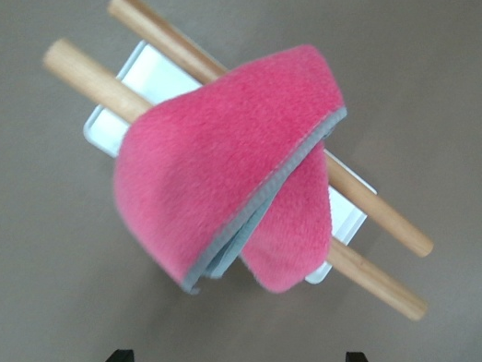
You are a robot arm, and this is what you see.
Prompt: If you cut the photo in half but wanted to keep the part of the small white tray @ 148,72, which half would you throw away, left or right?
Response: right

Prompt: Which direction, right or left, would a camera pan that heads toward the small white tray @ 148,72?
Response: left

